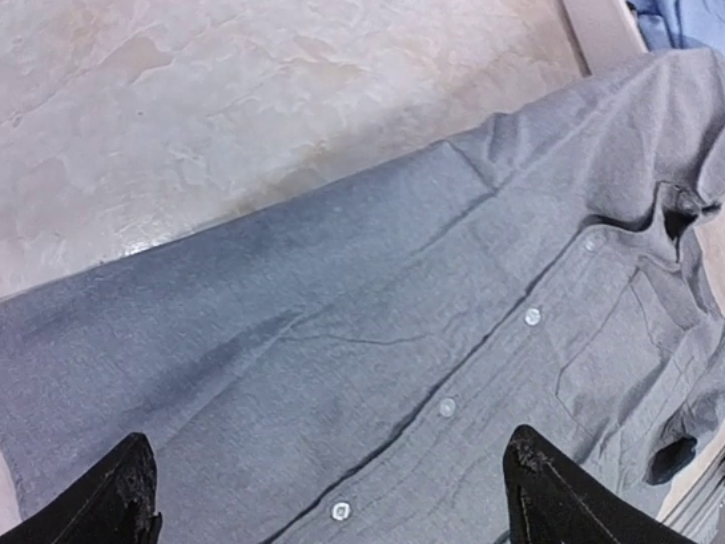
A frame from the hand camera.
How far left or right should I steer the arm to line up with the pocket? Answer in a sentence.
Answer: I'd say 24.6 cm right.
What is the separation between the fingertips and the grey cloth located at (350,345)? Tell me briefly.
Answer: Approximately 16.8 cm.
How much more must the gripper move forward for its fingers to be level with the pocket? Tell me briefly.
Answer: 16.5 cm.
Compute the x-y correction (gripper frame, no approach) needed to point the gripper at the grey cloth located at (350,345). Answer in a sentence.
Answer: Shift 1.5 cm right and 8.9 cm down.
